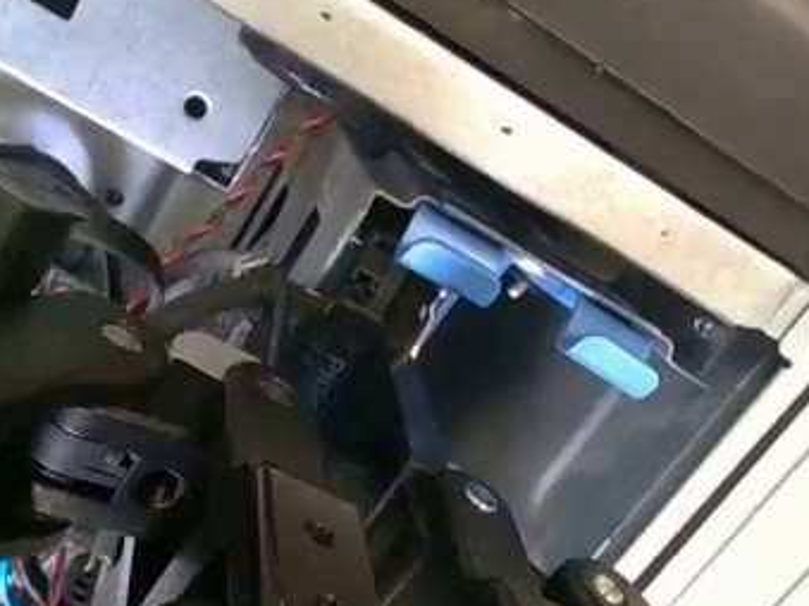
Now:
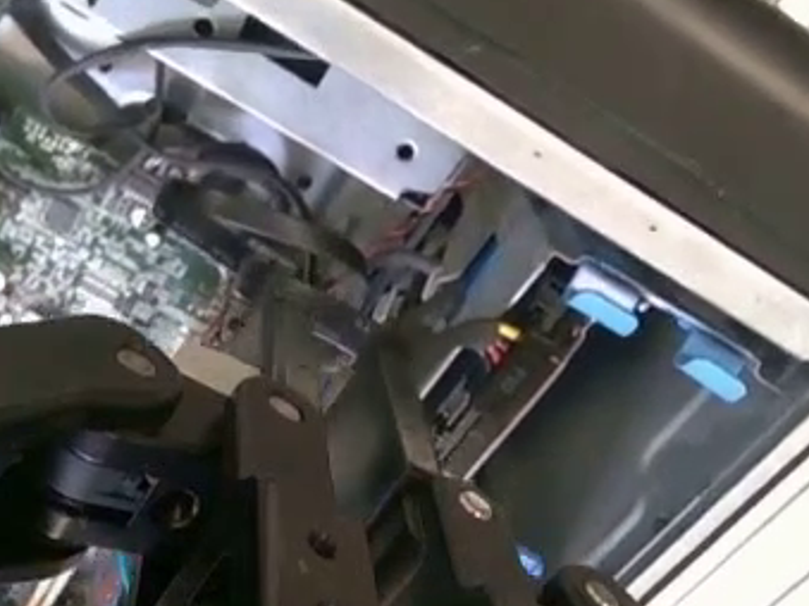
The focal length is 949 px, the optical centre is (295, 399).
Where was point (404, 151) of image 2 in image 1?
[194, 107]
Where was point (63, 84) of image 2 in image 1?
out of view
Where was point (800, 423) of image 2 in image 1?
[733, 425]
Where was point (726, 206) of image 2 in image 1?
[609, 89]
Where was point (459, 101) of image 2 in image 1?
out of view
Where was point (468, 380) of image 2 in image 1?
hidden
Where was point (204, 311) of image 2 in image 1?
out of view
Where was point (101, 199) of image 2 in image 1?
out of view
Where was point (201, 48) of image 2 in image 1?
out of view
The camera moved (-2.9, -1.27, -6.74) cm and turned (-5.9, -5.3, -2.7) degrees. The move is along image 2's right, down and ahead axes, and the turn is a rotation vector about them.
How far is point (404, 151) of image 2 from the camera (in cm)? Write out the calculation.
Same point in image 1: (194, 107)
Lens distortion: small
With the camera's turn undone = (194, 107) rotated by (5.9, 5.3, 2.7) degrees = (297, -5)
Disparity in y = -5 - 151 = -156 px
Pixels from centre = -5 - 399 = -404 px
Depth = (focal length × move down - pixels from centre × move ahead) / disparity = (949 × (-1.27) - (-404) × (-6.74)) / (-156) = (-1205.23 - 2722.96) / (-156) = -3928.19 / (-156) = 25.2 cm
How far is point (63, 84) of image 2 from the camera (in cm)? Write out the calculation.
Same point in image 1: out of view, so can't triangulate
Depth ≈ 33.5 cm
